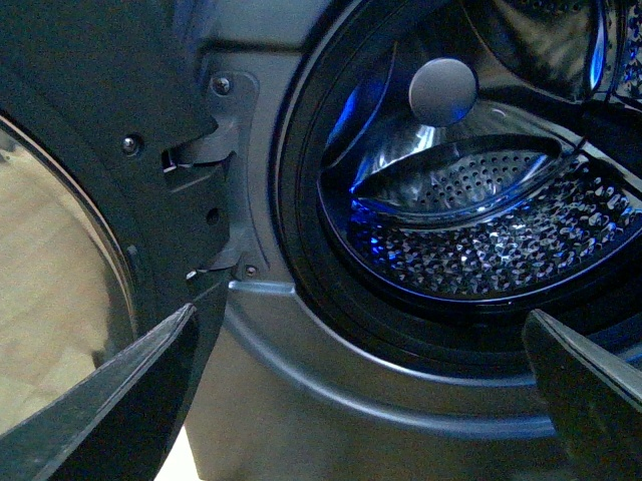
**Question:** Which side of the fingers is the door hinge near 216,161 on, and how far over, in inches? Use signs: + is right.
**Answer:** -2.9

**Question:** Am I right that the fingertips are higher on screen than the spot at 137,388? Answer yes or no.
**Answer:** yes

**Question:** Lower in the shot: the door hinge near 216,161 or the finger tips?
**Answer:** the finger tips

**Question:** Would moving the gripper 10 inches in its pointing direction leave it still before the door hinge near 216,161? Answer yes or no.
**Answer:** no

